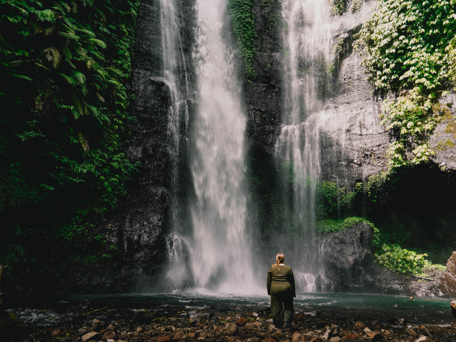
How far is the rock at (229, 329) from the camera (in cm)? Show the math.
Opposite edges: (223, 329), (237, 329)
Real size ≈ 26.4 cm
Size in the image = 237 − 223 = 14 px
Focal length ≈ 250 px
Depth = focal length × real size / size in the image = 250 × 26.4 / 14 = 471.4 cm
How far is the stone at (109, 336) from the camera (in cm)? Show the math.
Opposite edges: (101, 335), (116, 335)
Real size ≈ 24.7 cm
Size in the image = 116 − 101 = 15 px
Depth = focal length × real size / size in the image = 250 × 24.7 / 15 = 411.7 cm
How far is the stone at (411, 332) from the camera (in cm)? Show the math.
Opposite edges: (405, 329), (416, 335)
Real size ≈ 25.9 cm
Size in the image = √((416 − 405)² + (335 − 329)²) = 13 px
Depth = focal length × real size / size in the image = 250 × 25.9 / 13 = 498.1 cm
